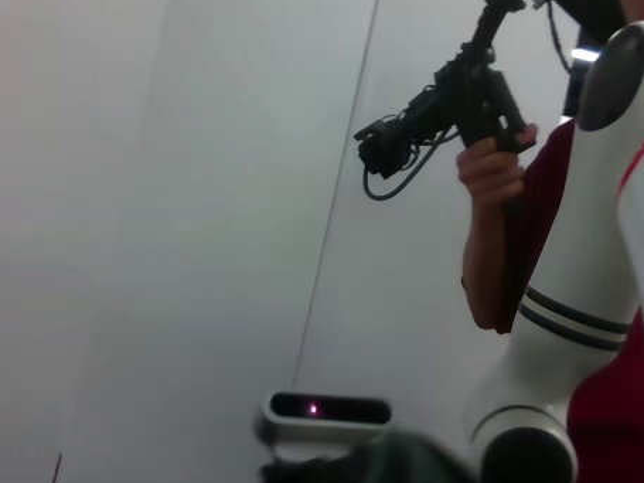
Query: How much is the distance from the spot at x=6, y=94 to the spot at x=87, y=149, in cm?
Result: 9.3
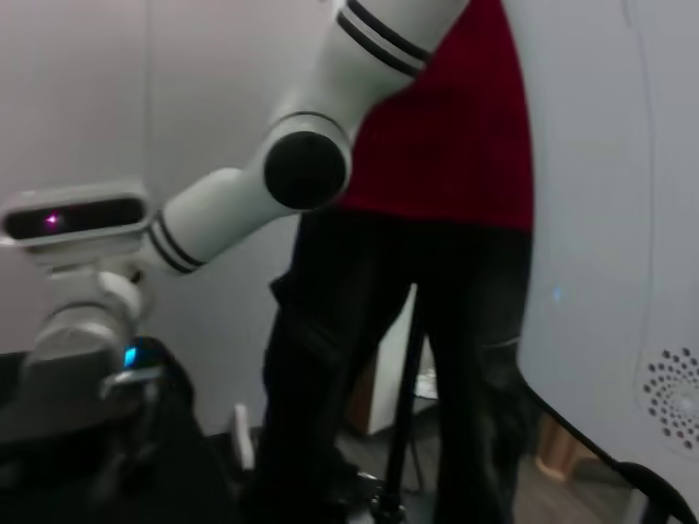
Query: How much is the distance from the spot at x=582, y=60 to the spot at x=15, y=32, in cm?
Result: 63.7
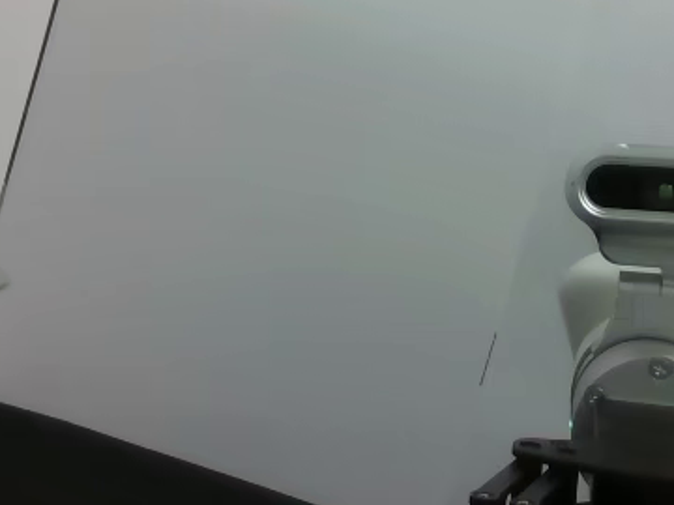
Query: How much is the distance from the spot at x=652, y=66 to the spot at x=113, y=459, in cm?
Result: 47.0
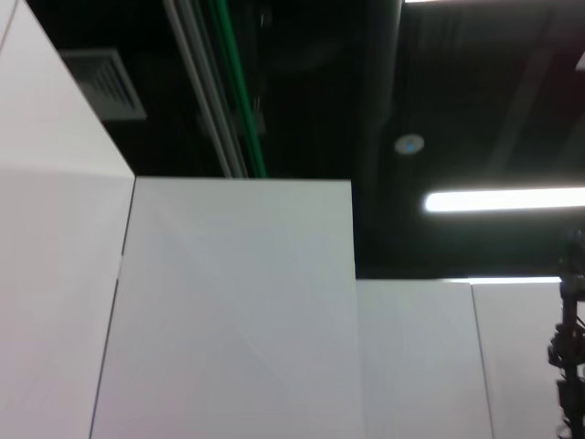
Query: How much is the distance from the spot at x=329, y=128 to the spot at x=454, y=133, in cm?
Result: 87.3
